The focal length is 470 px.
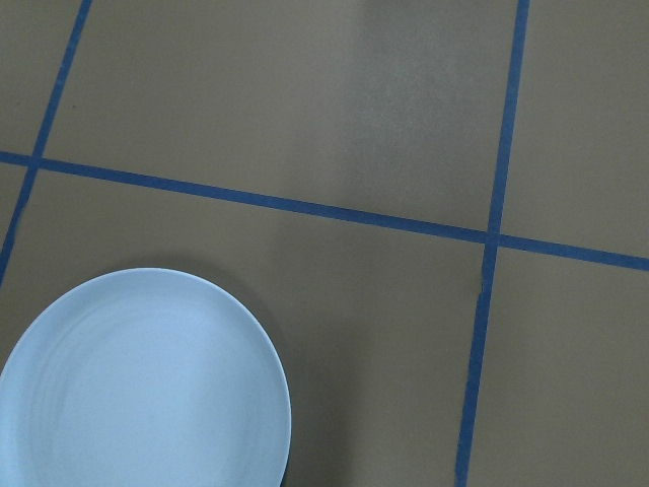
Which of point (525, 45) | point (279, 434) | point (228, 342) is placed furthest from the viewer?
point (525, 45)

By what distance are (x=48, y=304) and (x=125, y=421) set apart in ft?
0.394

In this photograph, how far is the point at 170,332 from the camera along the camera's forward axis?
383 millimetres

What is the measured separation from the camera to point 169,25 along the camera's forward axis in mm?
439

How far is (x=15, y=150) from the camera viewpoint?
42.6 cm

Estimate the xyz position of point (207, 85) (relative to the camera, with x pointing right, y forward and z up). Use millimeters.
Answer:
(-107, 426, 142)

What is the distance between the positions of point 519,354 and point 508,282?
0.186 feet

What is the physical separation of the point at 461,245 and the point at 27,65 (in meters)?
0.432

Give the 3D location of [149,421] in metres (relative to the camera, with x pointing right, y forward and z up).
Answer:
(-0.140, 0.372, -0.143)

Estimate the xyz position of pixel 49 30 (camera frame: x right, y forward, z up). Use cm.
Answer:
(-26.5, 44.7, 20.2)

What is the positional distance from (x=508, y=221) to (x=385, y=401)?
17.6 cm

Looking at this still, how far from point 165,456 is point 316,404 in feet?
0.410

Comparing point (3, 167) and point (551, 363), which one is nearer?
point (551, 363)

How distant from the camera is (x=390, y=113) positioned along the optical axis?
16.13 inches

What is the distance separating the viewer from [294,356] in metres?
0.378

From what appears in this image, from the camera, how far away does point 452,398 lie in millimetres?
364

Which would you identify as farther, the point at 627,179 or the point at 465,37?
the point at 465,37

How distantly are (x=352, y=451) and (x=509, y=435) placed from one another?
120mm

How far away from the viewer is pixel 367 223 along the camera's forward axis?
15.47 inches

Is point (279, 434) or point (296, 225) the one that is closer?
point (279, 434)

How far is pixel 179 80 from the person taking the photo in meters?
0.428

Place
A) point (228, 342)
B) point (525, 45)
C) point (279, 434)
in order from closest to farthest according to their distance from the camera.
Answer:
point (279, 434), point (228, 342), point (525, 45)

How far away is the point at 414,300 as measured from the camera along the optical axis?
1.244 ft
